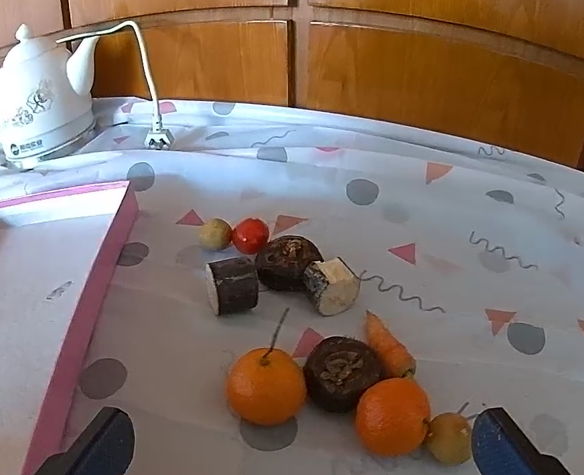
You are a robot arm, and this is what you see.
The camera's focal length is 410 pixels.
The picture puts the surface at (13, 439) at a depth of 17.3cm.
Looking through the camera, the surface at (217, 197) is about 38.5cm away.
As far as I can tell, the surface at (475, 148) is 45.6cm from the camera.
